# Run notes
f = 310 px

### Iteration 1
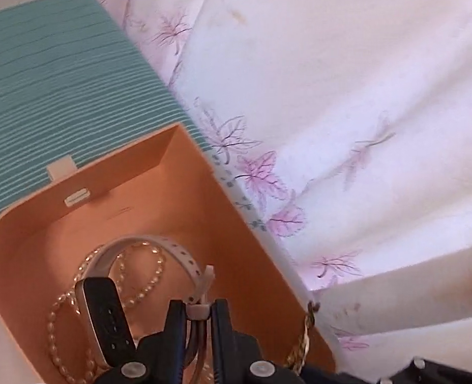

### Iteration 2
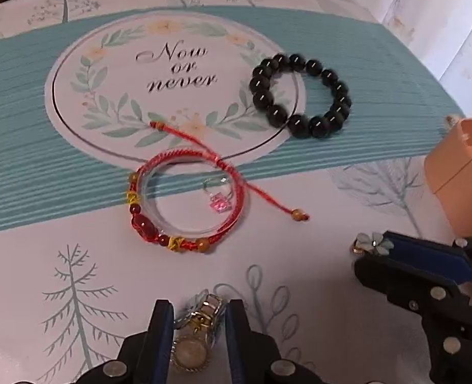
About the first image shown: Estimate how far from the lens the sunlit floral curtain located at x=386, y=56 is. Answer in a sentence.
Measured from the camera, the sunlit floral curtain located at x=386, y=56 is 0.232 m away.
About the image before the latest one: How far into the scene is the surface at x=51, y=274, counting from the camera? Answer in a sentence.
The camera is separated from the surface at x=51, y=274 by 0.148 m.
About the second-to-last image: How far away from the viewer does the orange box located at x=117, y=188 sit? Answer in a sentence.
The camera is separated from the orange box located at x=117, y=188 by 0.188 m.
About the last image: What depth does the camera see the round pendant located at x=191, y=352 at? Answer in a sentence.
The camera is separated from the round pendant located at x=191, y=352 by 0.120 m.
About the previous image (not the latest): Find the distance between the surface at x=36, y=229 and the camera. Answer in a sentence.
From the lens, the surface at x=36, y=229 is about 0.147 m away.
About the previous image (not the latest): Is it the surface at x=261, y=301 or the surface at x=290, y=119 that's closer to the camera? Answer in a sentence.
For the surface at x=261, y=301 versus the surface at x=290, y=119, closer to the camera is the surface at x=261, y=301.
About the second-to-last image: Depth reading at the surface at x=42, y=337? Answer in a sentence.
Relative to the camera, the surface at x=42, y=337 sits at a depth of 0.131 m.
